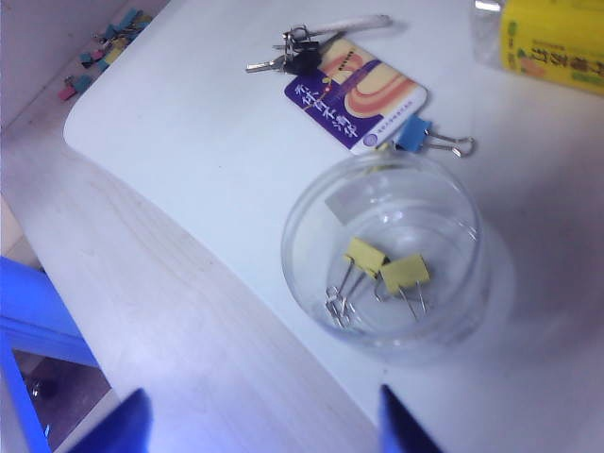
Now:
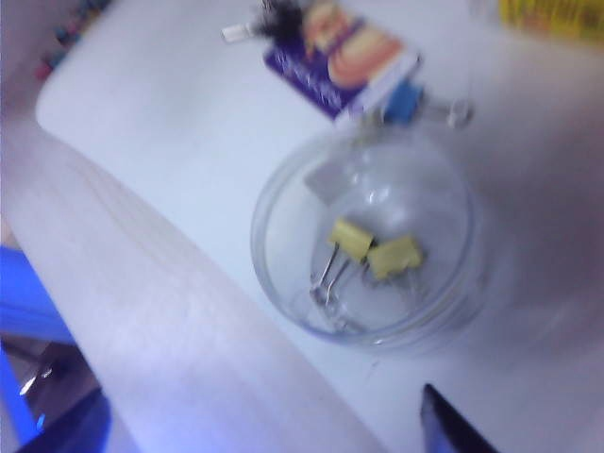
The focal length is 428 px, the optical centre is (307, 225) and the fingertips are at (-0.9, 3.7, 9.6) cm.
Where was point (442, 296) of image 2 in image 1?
[448, 308]
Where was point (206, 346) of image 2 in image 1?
[219, 356]
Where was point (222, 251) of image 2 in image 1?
[245, 264]
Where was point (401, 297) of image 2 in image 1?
[411, 309]
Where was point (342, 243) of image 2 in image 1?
[357, 259]
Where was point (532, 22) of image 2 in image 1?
[529, 67]
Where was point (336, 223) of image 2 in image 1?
[352, 240]
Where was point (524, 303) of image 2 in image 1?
[524, 314]
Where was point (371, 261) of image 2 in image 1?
[384, 276]
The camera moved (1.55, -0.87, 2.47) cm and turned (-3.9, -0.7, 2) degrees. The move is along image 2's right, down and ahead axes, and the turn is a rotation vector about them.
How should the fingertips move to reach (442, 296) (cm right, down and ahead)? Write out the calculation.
Match in image 1: (448, 308)
Lens distortion: small
With the camera's turn undone = (448, 308) rotated by (3.9, 0.7, -2) degrees = (455, 273)
Shift in y = 273 - 296 = -23 px
Pixels from centre = 273 - 225 = 48 px
Depth = (focal length * move down - pixels from centre * move ahead) / shift = (428 * (-0.87) - 48 * 2.47) / (-23) = (-372.36 - 118.56) / (-23) = -490.92 / (-23) = 21.3 cm
Right of the camera = (x - centre x) * depth / focal length = (442 - 307) * 21.3 / 428 = 6.7 cm
Down from the camera = (y - centre y) * depth / focal length = (296 - 225) * 21.3 / 428 = 3.5 cm
Offset = (right, down, depth) - fingertips = (6.7, 3.5, 21.3) - (-0.9, 3.7, 9.6) = (7.6, -0.2, 11.7) cm
Between the fingers? no
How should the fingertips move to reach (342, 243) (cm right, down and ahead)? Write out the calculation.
Match in image 1: (357, 259)
Lens distortion: small
With the camera's turn undone = (357, 259) rotated by (3.9, 0.7, -2) degrees = (363, 228)
Shift in x = 363 - 342 = 21 px
Pixels from centre = 363 - 307 = 56 px
Depth = (focal length * move right - pixels from centre * move ahead) / shift = (428 * 1.55 - 56 * 2.47) / 21 = (663.4 - 138.32) / 21 = 525.08 / 21 = 25.0 cm
Right of the camera = (x - centre x) * depth / focal length = (342 - 307) * 25.0 / 428 = 2.0 cm
Down from the camera = (y - centre y) * depth / focal length = (243 - 225) * 25.0 / 428 = 1.1 cm
Offset = (right, down, depth) - fingertips = (2.0, 1.1, 25.0) - (-0.9, 3.7, 9.6) = (2.9, -2.6, 15.4) cm
Between the fingers? no
